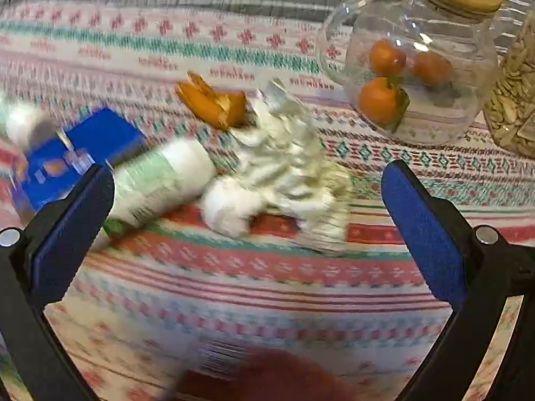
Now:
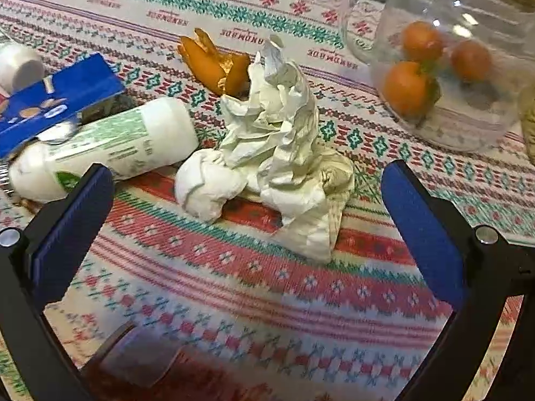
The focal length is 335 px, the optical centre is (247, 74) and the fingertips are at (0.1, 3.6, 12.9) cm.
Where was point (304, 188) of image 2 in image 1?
[317, 196]
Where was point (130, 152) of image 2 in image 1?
[162, 191]
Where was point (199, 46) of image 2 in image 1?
[194, 88]
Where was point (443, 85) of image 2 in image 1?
[410, 92]
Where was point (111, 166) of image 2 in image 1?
[147, 205]
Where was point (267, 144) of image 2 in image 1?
[280, 165]
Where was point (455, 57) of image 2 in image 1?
[417, 67]
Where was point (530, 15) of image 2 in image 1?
[479, 25]
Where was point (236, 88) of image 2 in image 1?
[237, 122]
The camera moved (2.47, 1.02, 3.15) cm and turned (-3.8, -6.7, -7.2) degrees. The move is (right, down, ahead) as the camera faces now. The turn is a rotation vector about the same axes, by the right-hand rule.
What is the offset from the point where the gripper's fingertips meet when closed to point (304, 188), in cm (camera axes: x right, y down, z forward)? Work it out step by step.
Same point in image 1: (317, 196)
Lens distortion: small
Corrected for the turn = (317, 196) rotated by (3.8, 6.7, 7.2) degrees = (342, 185)
Parallax in x = 342 - 304 = 38 px
Pixels from centre = 342 - 247 = 95 px
Depth = (focal length * move right - pixels from centre * move ahead) / parallax = (335 * 2.47 - 95 * 3.15) / 38 = (827.45 - 299.25) / 38 = 528.2 / 38 = 13.9 cm
Right of the camera: about 2.5 cm
Down from the camera: about 5.0 cm
From the fingertips = (right, down, depth) - fingertips = (2.5, 5.0, 13.9) - (0.1, 3.6, 12.9) = (2.4, 1.4, 1.0) cm
Between the fingers? maybe
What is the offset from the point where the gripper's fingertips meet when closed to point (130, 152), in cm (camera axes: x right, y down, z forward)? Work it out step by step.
Same point in image 1: (162, 191)
Lens distortion: small
Corrected for the turn = (162, 191) rotated by (3.8, 6.7, 7.2) degrees = (192, 156)
Parallax in x = 192 - 130 = 62 px
Pixels from centre = 192 - 247 = -55 px
Depth = (focal length * move right - pixels from centre * move ahead) / parallax = (335 * 2.47 - (-55) * 3.15) / 62 = (827.45 - (-173.25)) / 62 = 1000.7 / 62 = 16.1 cm
Right of the camera: about -6.0 cm
Down from the camera: about 4.0 cm
From the fingertips = (right, down, depth) - fingertips = (-6.0, 4.0, 16.1) - (0.1, 3.6, 12.9) = (-6.1, 0.4, 3.2) cm
Between the fingers? no
